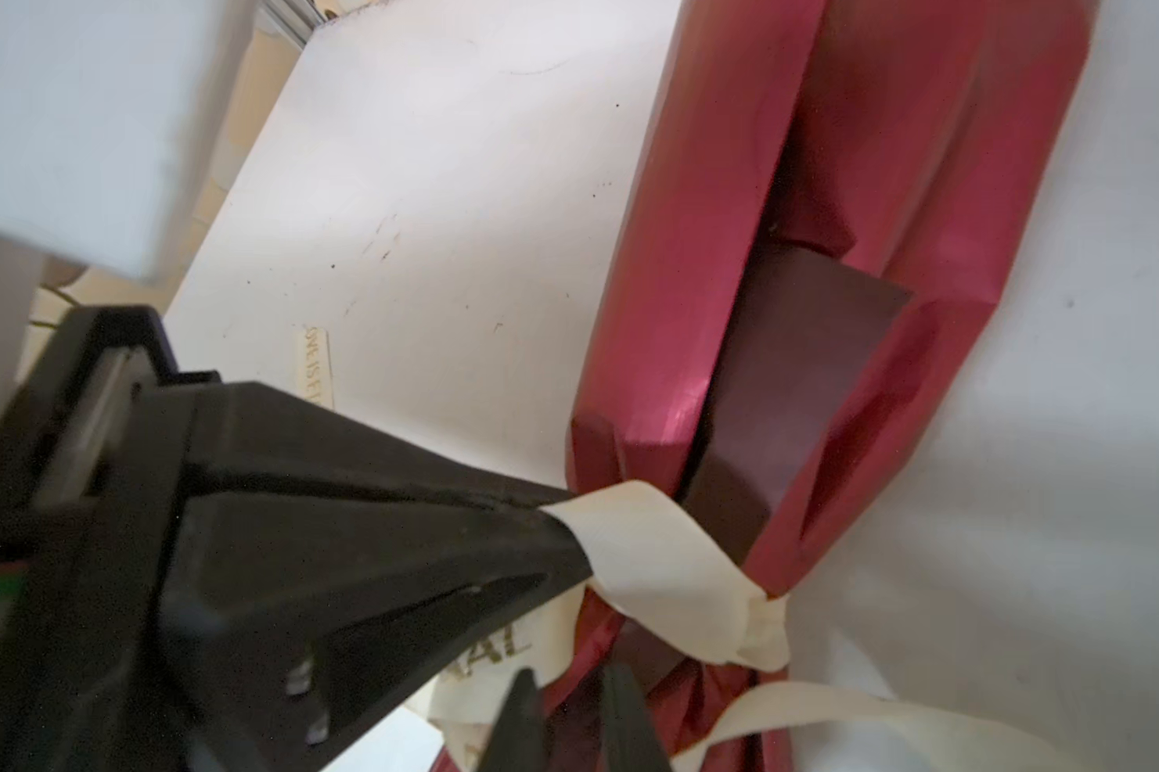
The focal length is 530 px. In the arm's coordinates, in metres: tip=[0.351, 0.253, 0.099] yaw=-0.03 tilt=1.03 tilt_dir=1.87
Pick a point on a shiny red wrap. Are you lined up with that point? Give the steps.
Shiny red wrap: at (876, 162)
Going straight down, the gripper lands at: (677, 693)
Gap right in the image ~ 0.074 m
Gap up in the image ~ 0.101 m
Image right, in the arm's axes = (cos(yaw), sin(yaw)) = (cos(-0.03), sin(-0.03)) = (1.000, -0.030)
Image up, in the arm's axes = (-sin(yaw), cos(yaw)) = (0.030, 1.000)
Move = gap right * image right + gap up * image up = 0.074 * (1.000, -0.030) + 0.101 * (0.030, 1.000) = (0.077, 0.099) m
New position = tip + move = (0.351, 0.253) + (0.077, 0.099) = (0.428, 0.352) m
Distance to move = sqrt(0.077**2 + 0.099**2) = 0.125 m
Lined up (within 0.02 m)? 0.125 >= 0.02, so no
